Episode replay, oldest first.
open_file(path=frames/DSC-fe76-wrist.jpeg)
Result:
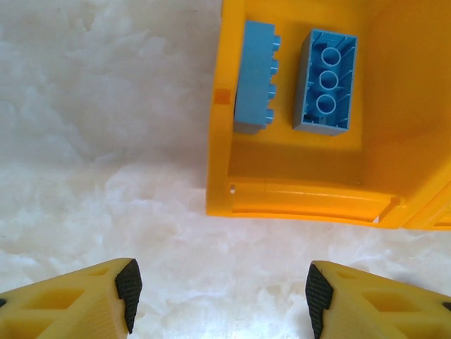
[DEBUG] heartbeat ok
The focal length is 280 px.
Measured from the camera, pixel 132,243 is 18.9 cm away.
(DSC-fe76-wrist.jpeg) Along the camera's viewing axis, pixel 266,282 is 19.3 cm out.
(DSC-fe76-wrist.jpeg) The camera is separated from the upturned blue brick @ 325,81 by 18.4 cm.
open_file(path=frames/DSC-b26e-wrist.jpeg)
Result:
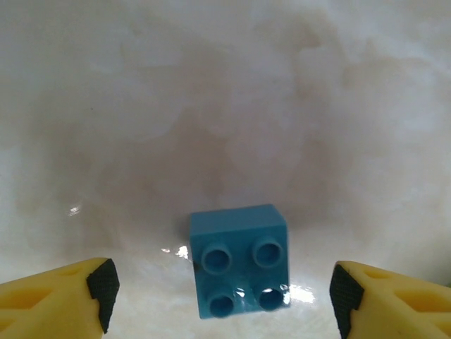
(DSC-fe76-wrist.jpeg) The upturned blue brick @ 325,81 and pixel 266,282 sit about 14.3 cm from each other.
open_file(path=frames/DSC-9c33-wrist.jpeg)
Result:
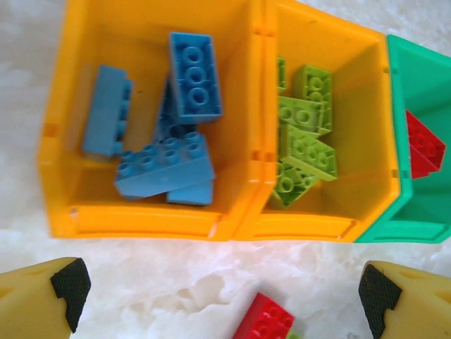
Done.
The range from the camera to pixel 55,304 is 7.8 cm.
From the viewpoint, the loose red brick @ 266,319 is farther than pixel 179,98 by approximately 3.0 cm.
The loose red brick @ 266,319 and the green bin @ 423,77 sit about 28.4 cm from each other.
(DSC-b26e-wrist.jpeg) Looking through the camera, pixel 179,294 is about 11.3 cm away.
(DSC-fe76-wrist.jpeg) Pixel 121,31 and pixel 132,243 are 15.0 cm apart.
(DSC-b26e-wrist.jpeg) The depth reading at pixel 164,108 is 9.7 cm.
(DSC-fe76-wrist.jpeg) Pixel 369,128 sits 19.2 cm from the camera.
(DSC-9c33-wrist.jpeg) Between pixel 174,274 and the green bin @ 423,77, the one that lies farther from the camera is the green bin @ 423,77.
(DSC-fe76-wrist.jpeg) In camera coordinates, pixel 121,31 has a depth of 19.8 cm.
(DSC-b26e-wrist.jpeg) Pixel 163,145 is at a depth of 9.9 cm.
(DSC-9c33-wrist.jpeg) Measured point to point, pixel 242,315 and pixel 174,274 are 7.0 cm apart.
